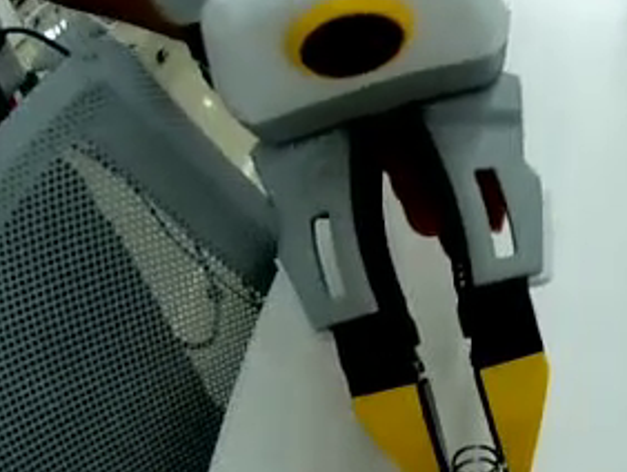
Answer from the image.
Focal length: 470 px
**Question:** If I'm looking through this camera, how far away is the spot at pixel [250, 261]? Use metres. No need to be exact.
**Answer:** It's 0.28 metres away.

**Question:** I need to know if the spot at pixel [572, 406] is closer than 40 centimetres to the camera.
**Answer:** yes

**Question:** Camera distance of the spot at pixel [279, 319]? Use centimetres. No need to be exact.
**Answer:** 25 centimetres or so.

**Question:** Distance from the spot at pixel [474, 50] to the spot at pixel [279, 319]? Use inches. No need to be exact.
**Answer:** I get 7 inches.

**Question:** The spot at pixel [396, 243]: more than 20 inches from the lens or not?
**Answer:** no

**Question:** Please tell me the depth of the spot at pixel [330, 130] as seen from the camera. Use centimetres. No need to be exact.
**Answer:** 14 centimetres.

